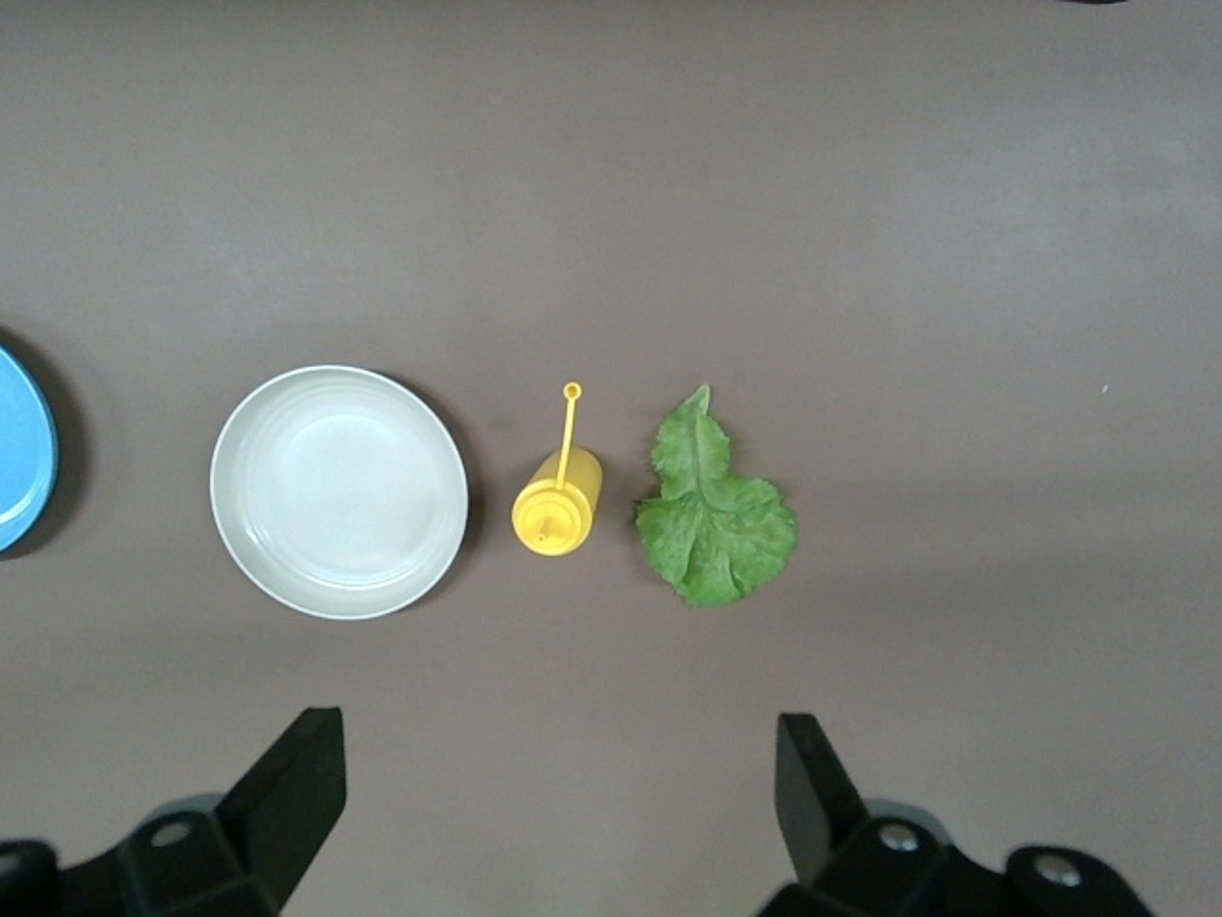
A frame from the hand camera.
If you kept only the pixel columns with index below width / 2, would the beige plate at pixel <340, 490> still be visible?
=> yes
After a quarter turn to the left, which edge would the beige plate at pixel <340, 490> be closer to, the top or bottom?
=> bottom
